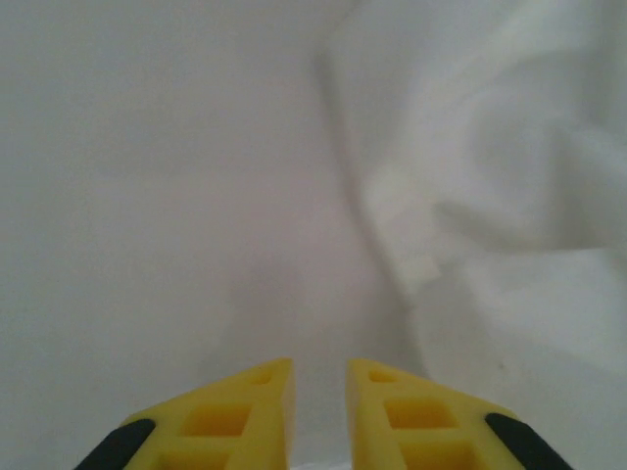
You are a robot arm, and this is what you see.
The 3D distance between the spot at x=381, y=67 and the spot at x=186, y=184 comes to 10.1 centimeters.
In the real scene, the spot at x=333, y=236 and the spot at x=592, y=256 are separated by 11.7 centimeters, point to point.
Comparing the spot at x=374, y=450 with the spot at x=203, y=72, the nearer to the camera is the spot at x=374, y=450.
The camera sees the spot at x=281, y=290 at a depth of 15.5 centimeters.
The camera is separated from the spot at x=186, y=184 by 15.7 centimeters.
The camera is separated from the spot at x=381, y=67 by 17.5 centimeters.
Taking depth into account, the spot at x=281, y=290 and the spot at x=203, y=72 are 9.8 centimeters apart.
